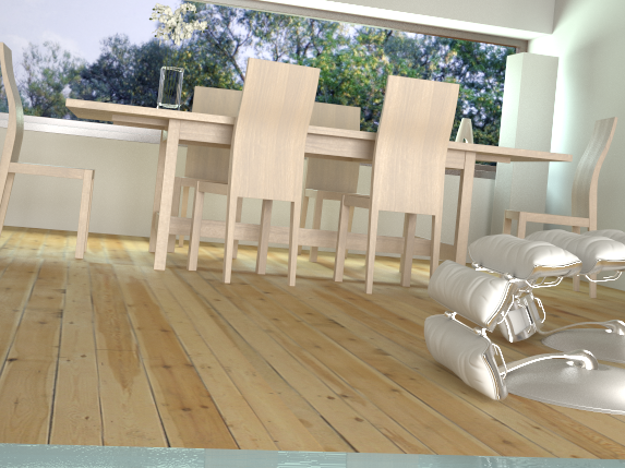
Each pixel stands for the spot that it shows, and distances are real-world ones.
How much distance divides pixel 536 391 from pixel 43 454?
1.32 meters

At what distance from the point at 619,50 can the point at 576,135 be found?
2.38 ft

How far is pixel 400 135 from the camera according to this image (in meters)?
4.52

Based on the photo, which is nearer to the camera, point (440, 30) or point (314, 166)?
point (314, 166)

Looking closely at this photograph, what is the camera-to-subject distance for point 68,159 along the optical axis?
647 cm

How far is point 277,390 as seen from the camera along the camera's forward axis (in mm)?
2300

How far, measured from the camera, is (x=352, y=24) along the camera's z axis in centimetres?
731

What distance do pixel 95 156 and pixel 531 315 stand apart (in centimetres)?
382

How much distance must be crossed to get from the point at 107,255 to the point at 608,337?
2707 mm

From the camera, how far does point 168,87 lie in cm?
499

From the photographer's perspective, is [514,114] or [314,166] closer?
[314,166]

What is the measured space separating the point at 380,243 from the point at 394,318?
1587 millimetres

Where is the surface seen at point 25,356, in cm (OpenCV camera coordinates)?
(-70, 29, 240)

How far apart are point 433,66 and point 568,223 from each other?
251 centimetres

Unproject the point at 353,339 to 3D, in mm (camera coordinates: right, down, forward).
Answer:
(133, 337, 3139)

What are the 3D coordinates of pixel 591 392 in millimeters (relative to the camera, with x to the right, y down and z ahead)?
(701, 395, 2460)

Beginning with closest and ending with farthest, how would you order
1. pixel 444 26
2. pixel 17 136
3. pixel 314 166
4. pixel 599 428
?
1. pixel 599 428
2. pixel 17 136
3. pixel 314 166
4. pixel 444 26

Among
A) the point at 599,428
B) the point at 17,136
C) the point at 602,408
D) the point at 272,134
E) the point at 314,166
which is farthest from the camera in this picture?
the point at 314,166

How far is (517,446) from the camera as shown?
199cm

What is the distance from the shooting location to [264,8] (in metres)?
7.10

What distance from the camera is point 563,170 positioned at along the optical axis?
6944 mm

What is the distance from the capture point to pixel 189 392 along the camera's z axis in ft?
7.18

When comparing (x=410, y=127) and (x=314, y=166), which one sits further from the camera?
(x=314, y=166)
